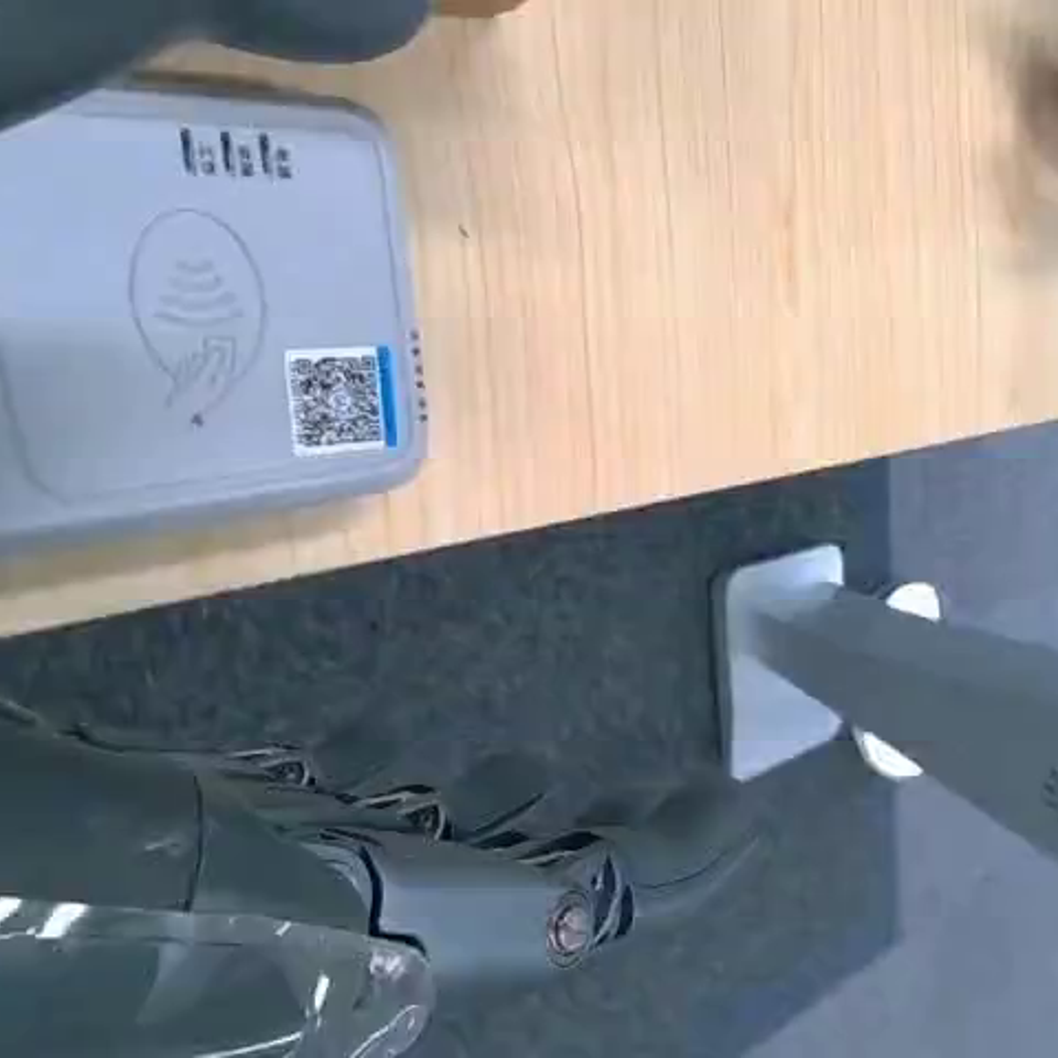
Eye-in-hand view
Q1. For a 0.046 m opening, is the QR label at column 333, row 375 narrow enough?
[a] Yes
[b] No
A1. a

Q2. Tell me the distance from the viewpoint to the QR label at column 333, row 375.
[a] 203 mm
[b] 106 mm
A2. a

